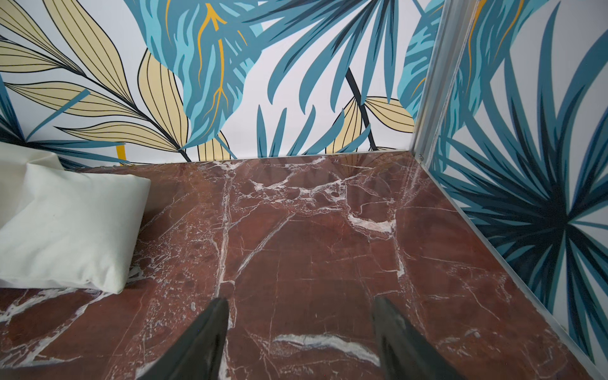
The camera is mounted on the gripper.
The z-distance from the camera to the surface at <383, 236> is 29cm.
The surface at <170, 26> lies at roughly 37cm from the camera.
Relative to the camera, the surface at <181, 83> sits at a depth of 42cm.
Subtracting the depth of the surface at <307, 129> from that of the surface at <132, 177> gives -15cm.
